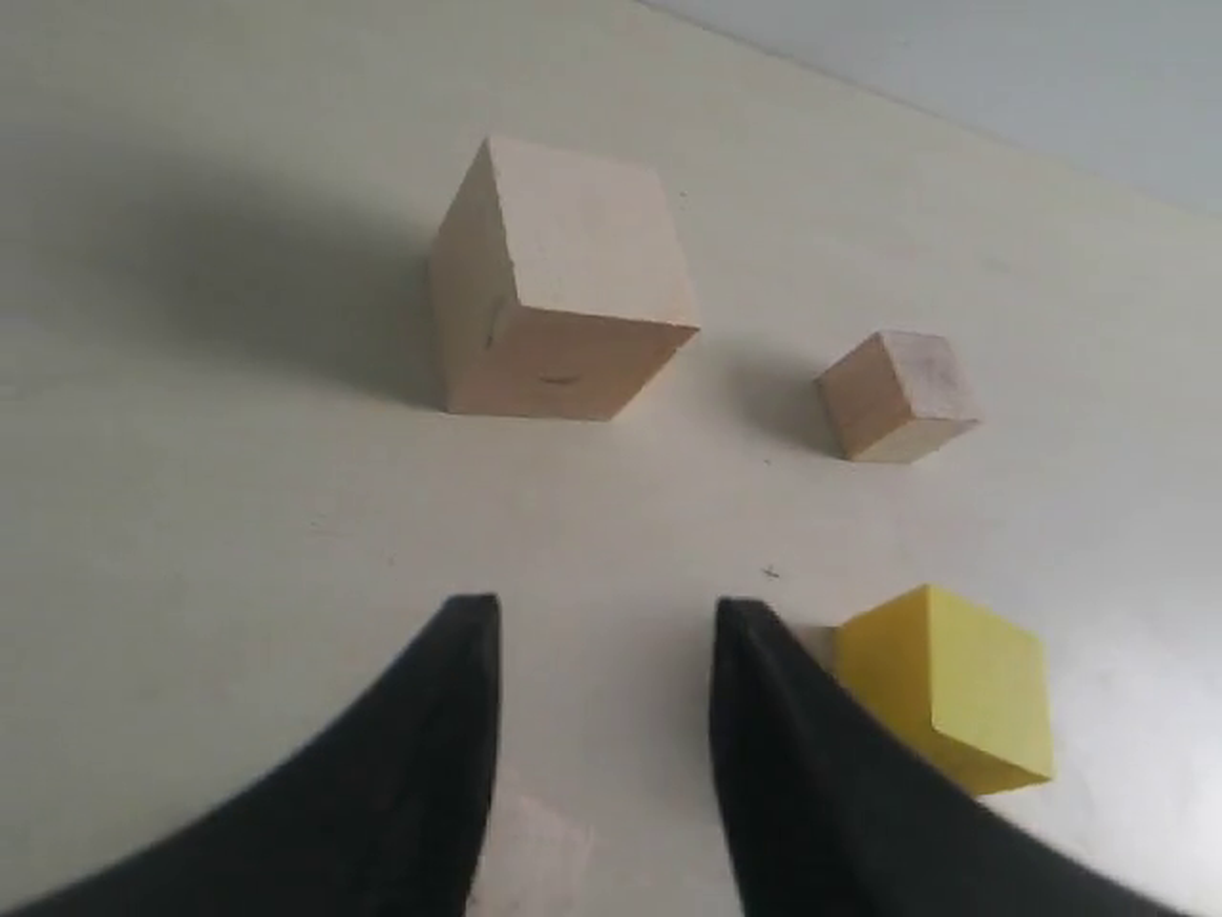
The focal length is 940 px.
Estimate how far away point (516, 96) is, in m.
0.507
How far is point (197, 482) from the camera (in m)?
0.328
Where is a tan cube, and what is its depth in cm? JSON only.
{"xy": [558, 272], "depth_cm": 34.5}
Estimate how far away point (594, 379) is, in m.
0.385
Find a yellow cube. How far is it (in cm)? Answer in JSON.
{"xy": [948, 673], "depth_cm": 36.2}
